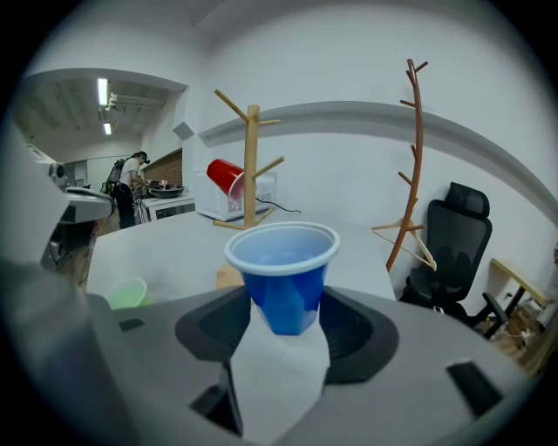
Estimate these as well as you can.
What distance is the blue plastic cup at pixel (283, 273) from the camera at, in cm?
~6.7cm

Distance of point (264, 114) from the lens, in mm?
~875mm

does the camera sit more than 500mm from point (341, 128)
yes

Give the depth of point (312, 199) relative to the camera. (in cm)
~95.8cm

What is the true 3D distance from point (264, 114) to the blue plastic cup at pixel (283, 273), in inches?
~47.5in

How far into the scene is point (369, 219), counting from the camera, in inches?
~31.5in

